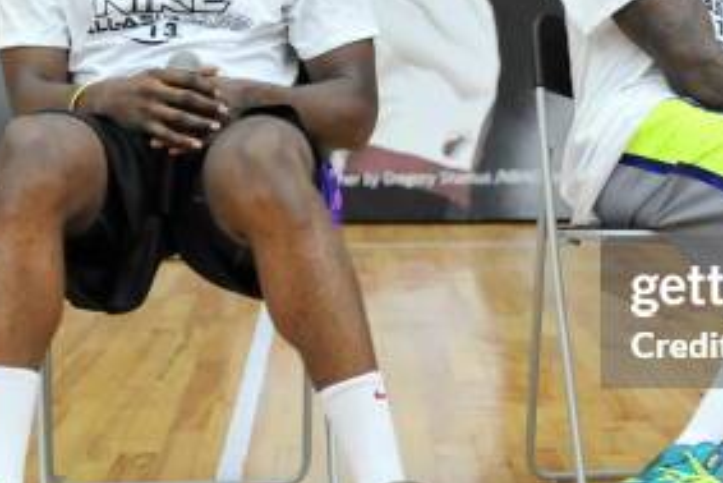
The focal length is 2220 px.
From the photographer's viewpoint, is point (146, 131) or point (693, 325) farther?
point (693, 325)

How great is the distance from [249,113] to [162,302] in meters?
3.26

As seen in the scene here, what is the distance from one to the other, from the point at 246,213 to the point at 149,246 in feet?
0.84

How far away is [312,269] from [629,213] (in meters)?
0.64

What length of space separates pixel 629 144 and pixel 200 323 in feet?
8.91

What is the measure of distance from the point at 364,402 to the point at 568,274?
163 inches

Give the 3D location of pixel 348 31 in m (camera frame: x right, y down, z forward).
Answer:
(-0.02, -0.33, 3.52)

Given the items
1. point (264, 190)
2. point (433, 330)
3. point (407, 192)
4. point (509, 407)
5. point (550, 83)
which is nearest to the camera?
point (264, 190)

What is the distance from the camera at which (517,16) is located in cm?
871

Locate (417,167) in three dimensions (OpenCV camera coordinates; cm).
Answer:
(22, -29, 881)

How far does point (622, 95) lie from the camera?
12.0 feet

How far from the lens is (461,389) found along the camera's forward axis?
194 inches

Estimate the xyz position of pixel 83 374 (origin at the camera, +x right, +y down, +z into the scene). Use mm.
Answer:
(-651, 310, 5250)

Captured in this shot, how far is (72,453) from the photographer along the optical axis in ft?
14.0

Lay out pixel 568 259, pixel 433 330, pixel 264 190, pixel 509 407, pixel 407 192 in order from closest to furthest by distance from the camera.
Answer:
pixel 264 190 → pixel 509 407 → pixel 433 330 → pixel 568 259 → pixel 407 192

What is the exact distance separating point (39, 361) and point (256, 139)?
0.44 meters

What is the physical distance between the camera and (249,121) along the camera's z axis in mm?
3248

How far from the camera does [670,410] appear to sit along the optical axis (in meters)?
4.70

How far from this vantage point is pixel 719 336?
5.25m

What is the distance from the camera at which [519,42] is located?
343 inches

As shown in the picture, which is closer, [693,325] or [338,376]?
[338,376]

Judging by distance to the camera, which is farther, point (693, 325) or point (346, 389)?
point (693, 325)

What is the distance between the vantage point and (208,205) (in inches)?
129
